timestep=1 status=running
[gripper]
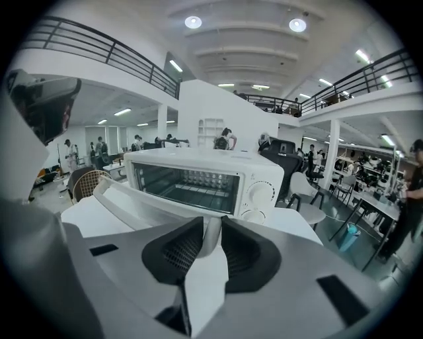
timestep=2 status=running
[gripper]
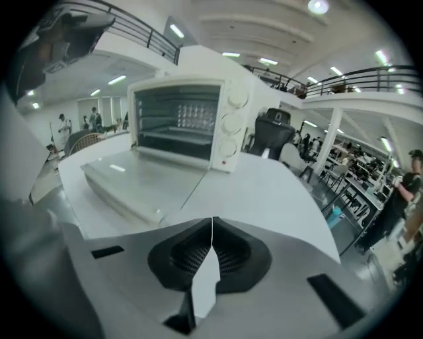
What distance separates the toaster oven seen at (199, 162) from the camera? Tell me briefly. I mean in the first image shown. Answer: Close to 0.19 m.
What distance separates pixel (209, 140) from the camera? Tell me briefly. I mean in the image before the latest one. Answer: Roughly 3.59 m.
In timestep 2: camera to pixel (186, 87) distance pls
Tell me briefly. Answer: About 0.24 m from the camera.
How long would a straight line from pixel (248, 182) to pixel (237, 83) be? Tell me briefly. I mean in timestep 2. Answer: ~0.28 m
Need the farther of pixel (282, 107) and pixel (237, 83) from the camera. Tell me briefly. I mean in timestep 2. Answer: Looks like pixel (282, 107).
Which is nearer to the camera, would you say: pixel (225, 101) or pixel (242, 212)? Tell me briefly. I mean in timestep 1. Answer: Pretty sure it's pixel (242, 212).
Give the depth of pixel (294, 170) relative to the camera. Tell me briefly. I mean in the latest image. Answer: 1.12 m or so.
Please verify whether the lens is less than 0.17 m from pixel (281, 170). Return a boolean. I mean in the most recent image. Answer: False
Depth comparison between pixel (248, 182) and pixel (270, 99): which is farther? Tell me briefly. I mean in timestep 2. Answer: pixel (270, 99)
